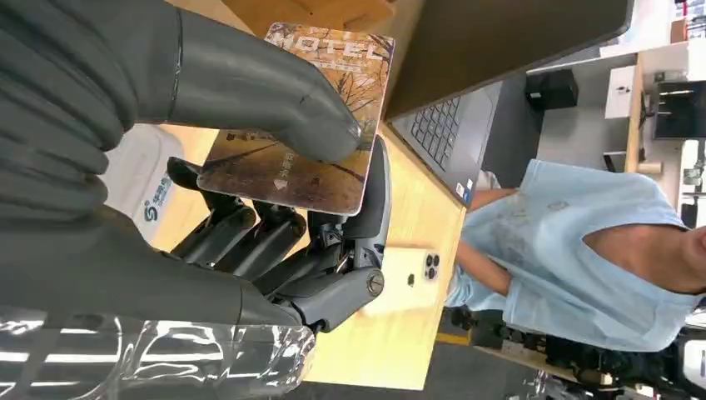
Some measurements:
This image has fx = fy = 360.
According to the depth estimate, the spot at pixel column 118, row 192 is 8.4 in from the camera.
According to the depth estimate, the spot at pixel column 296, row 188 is 4.7 in from the camera.
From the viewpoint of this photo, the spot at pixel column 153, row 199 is 9.1 in away.
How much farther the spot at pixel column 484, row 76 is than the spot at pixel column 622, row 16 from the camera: 3.3 in.
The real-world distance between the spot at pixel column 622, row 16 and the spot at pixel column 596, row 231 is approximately 27.1 in.
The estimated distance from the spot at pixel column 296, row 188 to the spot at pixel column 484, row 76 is 10.0 in.
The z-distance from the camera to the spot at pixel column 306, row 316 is 4.2 in.
